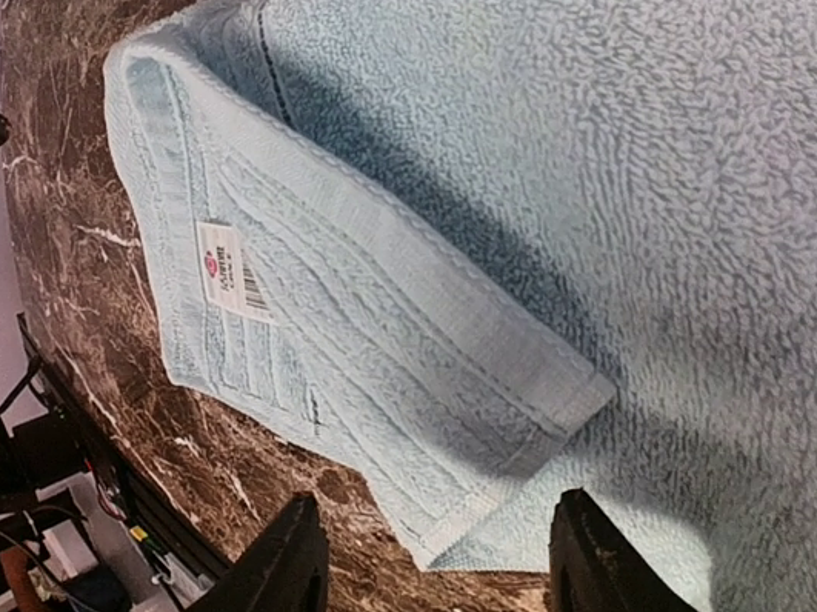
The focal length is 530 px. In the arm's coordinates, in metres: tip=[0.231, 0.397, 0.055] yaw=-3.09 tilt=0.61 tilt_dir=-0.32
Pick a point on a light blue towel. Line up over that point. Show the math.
Light blue towel: pixel (571, 171)
Spot straight below the gripper: (477, 478)
Offset right in the image ≈ 0.013 m
Offset up in the image ≈ 0.064 m
Image right, in the arm's axes = (cos(yaw), sin(yaw)) = (cos(-3.09), sin(-3.09)) = (-0.999, -0.052)
Image up, in the arm's axes = (-sin(yaw), cos(yaw)) = (0.052, -0.999)
Move = offset right × image right + offset up × image up = 0.013 × (-0.999, -0.052) + 0.064 × (0.052, -0.999) = (-0.010, -0.065) m
New position = tip + move = (0.231, 0.397) + (-0.010, -0.065) = (0.221, 0.332) m
Distance to move = √((-0.010)² + (-0.065)²) = 0.066 m
Lined up already (within 0.02 m)? 0.066 ≥ 0.02, so no
